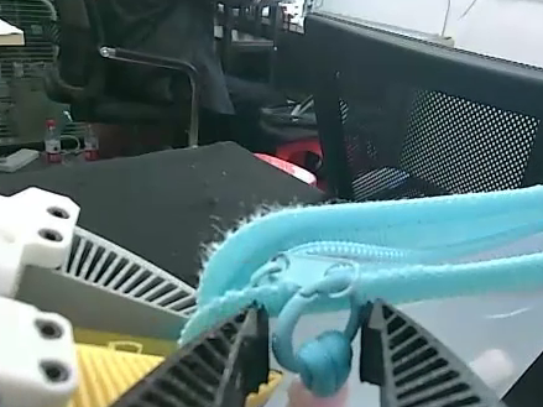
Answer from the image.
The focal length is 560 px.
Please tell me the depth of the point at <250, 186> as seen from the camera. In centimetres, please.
Around 64.0 cm.
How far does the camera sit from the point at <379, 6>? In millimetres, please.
Around 2964 mm.
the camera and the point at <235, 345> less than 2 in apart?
No.
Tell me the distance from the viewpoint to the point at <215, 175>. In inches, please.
Around 25.9 in.
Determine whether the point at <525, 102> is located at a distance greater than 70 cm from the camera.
No.
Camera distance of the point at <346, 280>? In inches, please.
Around 5.5 in.
